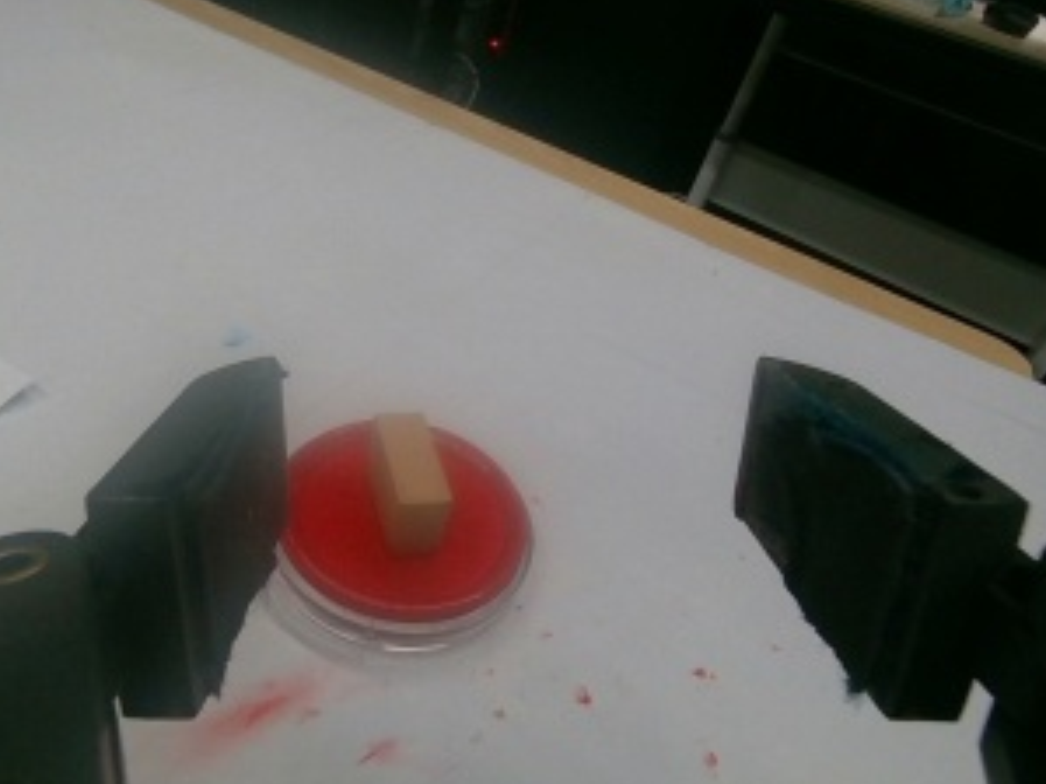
What's the biggest dimension of the block?
(A) 15 centimeters (B) 8 centimeters (C) 4 centimeters
C
I'd like to know the width of the block.
2 centimeters
The block is how far from the camera?
(A) 62 centimeters (B) 20 centimeters (C) 109 centimeters (D) 35 centimeters
B
